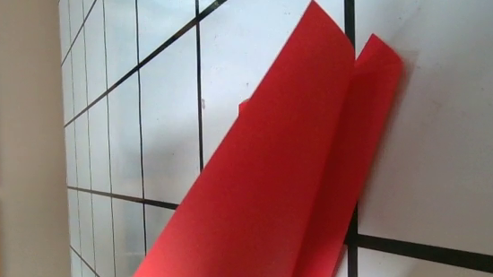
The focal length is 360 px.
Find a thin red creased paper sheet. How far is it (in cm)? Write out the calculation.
Position in the image: (248, 247)
Edge pixels: (201, 173), (341, 252)
Span in the image = sqrt((341 - 201)^2 + (252 - 173)^2) = 161 px
Actual span ≈ 4.9 cm
Distance = focal length * actual span / span in the image = 360 * 4.9 / 161 = 11.0 cm
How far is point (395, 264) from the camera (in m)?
0.096
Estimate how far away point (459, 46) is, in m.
0.080
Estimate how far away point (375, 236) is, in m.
0.101
